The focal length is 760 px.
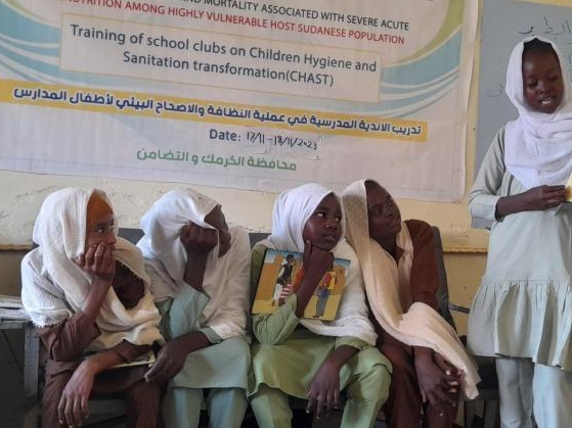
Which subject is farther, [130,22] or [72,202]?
[130,22]

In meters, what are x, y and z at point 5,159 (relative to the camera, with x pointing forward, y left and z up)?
(3.32, 1.20, 0.23)

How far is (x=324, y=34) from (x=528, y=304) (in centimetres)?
171

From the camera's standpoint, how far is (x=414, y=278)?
9.64 feet

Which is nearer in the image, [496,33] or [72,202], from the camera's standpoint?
[72,202]

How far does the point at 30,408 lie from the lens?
2378 millimetres

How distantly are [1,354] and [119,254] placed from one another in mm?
1044

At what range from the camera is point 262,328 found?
271 centimetres

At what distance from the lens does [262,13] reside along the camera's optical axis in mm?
3584

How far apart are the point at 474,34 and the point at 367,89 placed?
65 centimetres

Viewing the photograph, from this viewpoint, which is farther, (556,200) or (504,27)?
(504,27)

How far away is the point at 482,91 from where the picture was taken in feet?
12.8

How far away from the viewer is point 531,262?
262 cm

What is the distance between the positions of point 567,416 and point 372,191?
3.56ft

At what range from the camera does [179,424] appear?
8.25 feet

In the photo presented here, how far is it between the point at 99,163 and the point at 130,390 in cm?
128

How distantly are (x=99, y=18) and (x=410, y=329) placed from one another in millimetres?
1920

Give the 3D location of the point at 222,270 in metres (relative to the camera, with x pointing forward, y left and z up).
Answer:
(2.80, 0.23, -0.21)

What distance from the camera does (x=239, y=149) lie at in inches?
141

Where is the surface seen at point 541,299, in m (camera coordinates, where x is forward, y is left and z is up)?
(2.56, -0.87, -0.29)

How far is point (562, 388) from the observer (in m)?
2.55
